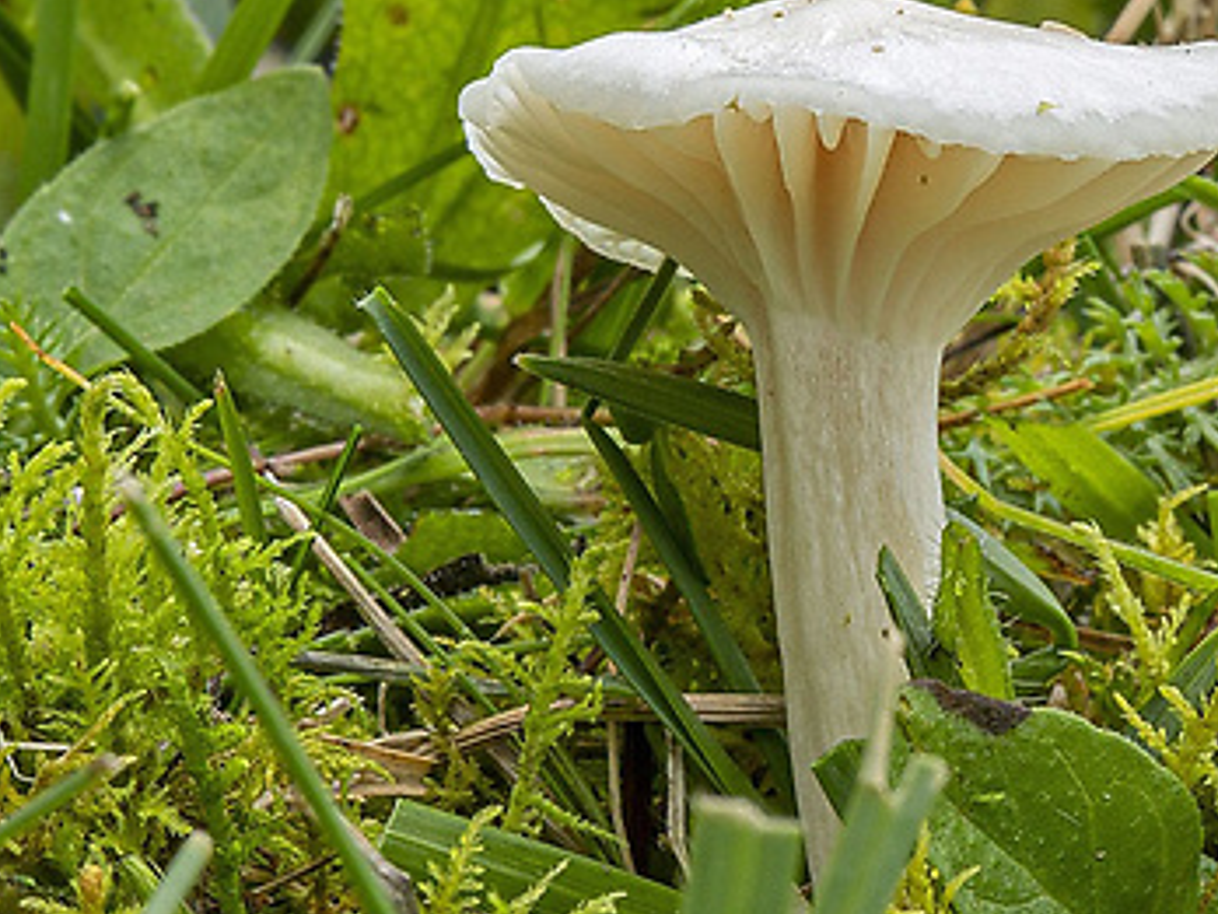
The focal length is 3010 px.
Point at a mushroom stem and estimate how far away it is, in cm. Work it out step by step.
Position in the image: (841, 523)
Edges: (813, 873), (841, 327)
Size in the image = √((841 − 813)² + (873 − 327)²) = 547 px
Actual size ≈ 3.0 cm
Depth = focal length × actual size / size in the image = 3010 × 3.0 / 547 = 16.5 cm
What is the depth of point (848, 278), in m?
0.164
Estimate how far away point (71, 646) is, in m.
0.160
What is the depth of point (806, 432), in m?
0.166
